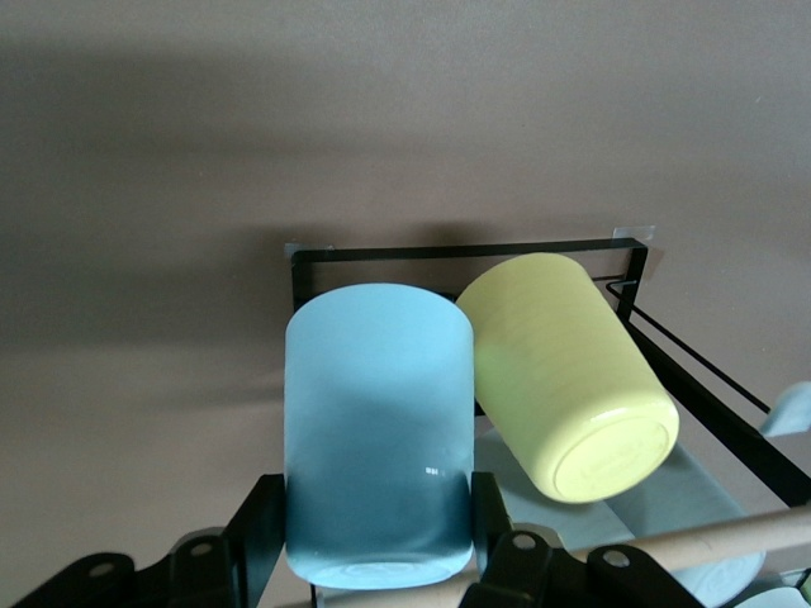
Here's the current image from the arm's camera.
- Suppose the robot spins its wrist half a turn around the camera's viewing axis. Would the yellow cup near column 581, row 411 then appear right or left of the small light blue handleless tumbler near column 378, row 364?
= left
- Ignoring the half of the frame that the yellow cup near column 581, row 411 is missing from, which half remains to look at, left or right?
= right
